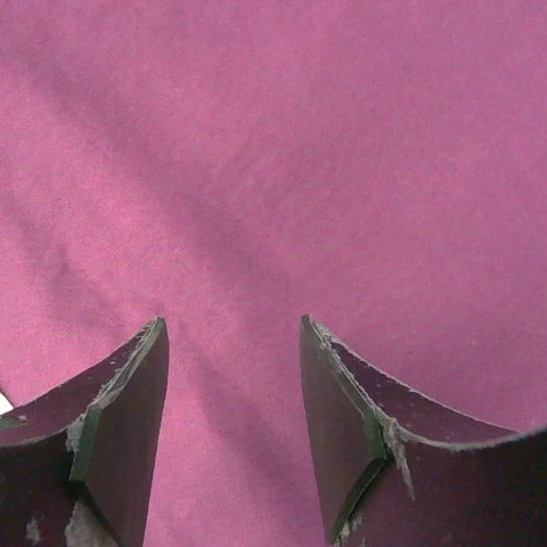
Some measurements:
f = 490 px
**Question:** Give me the side offset to the cloth at (419, 170), measured from the fingertips. In inches, please.
**Answer:** Right: 3.1 in

**Question:** How far in the gripper's pointing direction does the cloth at (419, 170) lie beyond the fingertips? In inches, please.
**Answer:** ~3.4 in

